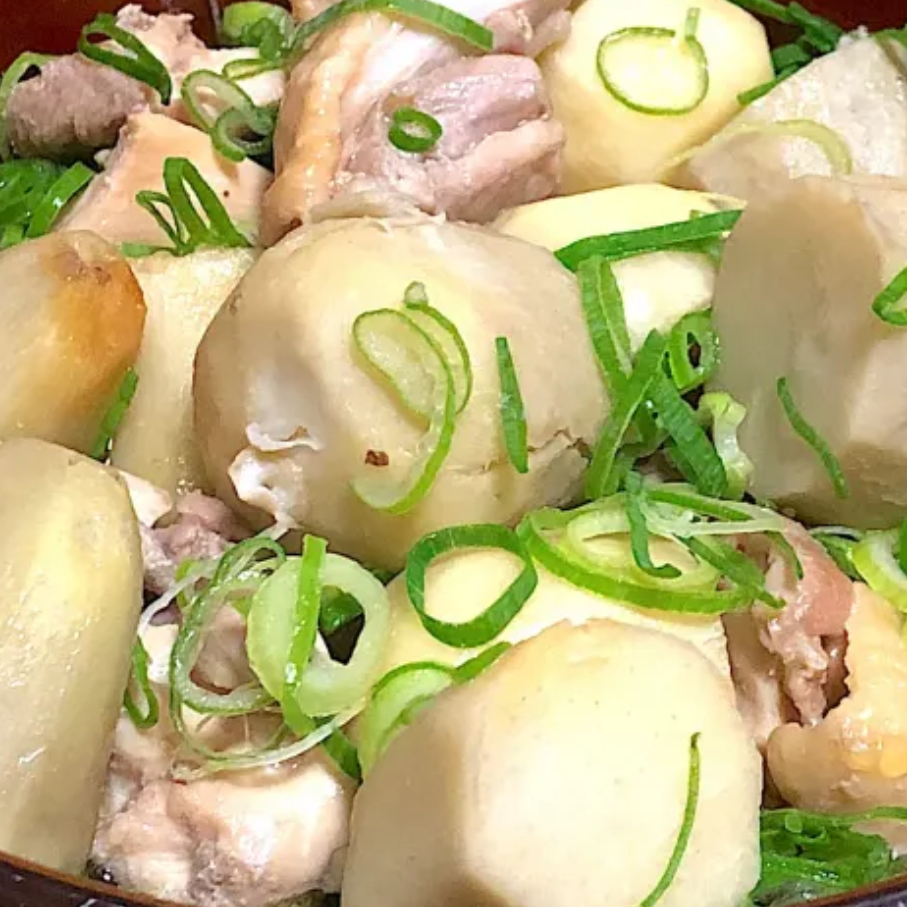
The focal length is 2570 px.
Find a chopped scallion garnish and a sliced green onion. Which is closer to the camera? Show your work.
Chopped scallion garnish: pixel (401, 12), depth ≈ 29.8 cm
Sliced green onion: pixel (623, 574), depth ≈ 25.4 cm
Comparison: 25.4 < 29.8
Answer: sliced green onion
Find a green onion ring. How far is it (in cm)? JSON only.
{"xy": [491, 611], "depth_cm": 24.7}
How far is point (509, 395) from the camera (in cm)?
25.8
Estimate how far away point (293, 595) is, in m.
0.251
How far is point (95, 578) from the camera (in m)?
0.249
